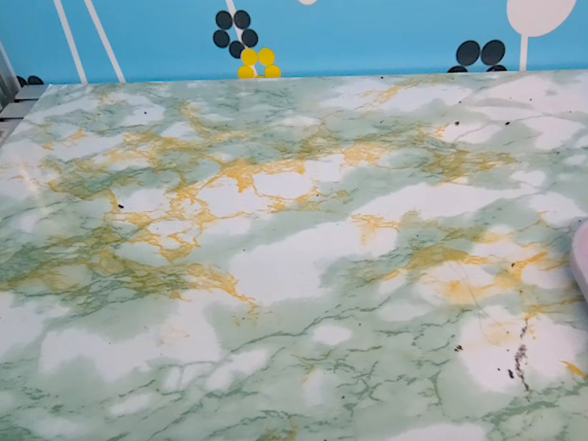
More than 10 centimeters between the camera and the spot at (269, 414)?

yes

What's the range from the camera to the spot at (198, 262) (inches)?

Its depth is about 10.2 inches.

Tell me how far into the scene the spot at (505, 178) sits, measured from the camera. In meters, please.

0.298 meters, roughly.

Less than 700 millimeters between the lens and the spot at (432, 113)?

yes

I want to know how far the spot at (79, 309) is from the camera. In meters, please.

About 0.241 meters from the camera.

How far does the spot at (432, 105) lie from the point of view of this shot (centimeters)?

Its depth is about 36.5 centimeters.

